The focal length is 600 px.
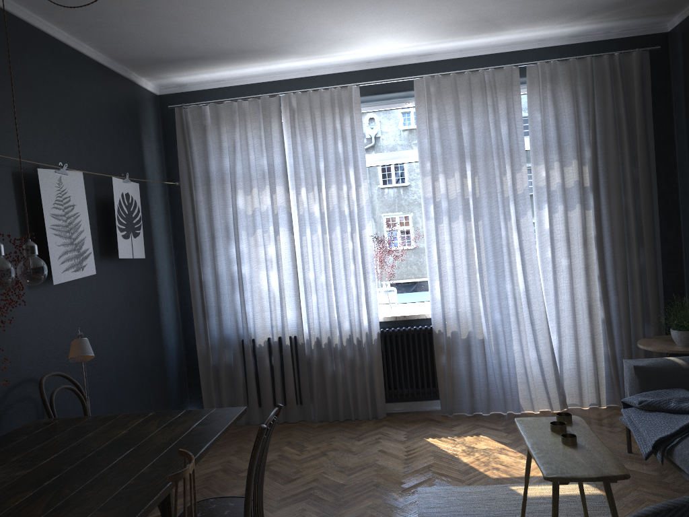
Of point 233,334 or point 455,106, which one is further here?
point 233,334

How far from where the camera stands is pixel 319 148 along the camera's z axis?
497 centimetres

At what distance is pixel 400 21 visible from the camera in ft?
13.7

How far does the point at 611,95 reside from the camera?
4.64 metres

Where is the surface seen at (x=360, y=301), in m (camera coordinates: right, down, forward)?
(0.13, 0.28, 4.94)

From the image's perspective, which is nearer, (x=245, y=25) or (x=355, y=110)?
(x=245, y=25)

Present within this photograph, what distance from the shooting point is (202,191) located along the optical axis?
16.7 feet

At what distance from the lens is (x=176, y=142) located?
529cm

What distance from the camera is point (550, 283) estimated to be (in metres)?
4.80

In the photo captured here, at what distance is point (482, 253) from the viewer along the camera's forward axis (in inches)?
189

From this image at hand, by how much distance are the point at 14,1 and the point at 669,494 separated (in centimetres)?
449

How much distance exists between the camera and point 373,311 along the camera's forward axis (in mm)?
4958

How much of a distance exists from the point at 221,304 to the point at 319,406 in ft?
4.00

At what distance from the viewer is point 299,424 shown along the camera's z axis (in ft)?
16.6

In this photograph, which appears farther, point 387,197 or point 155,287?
point 387,197

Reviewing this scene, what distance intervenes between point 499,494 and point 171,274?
3.30 meters

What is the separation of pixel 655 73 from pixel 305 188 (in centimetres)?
297

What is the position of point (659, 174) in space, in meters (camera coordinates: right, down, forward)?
(2.55, -0.76, 4.84)

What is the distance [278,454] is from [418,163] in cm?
253

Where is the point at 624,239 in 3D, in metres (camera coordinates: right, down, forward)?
(2.19, -0.22, 4.68)

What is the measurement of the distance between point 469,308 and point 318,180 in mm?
1627
